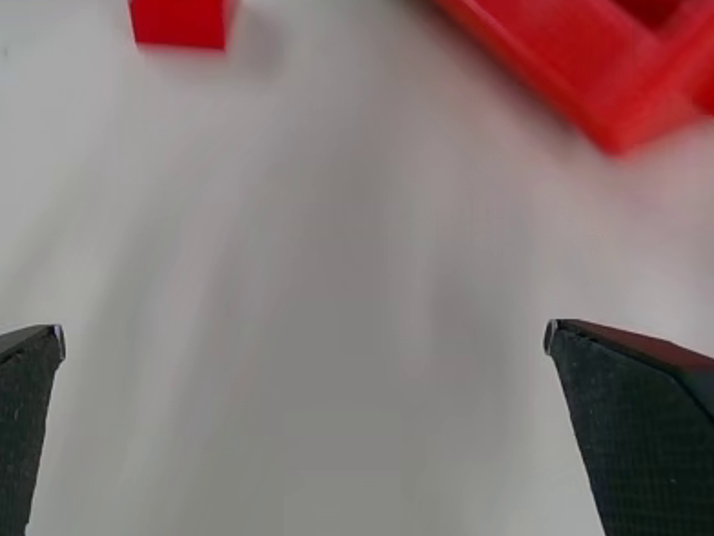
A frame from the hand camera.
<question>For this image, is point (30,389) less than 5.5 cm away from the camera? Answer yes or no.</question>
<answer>No</answer>
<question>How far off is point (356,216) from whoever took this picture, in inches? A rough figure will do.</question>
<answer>Approx. 8 in</answer>
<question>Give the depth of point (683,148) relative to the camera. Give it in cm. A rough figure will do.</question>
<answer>Approx. 23 cm</answer>
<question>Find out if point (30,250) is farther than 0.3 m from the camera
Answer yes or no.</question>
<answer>No</answer>
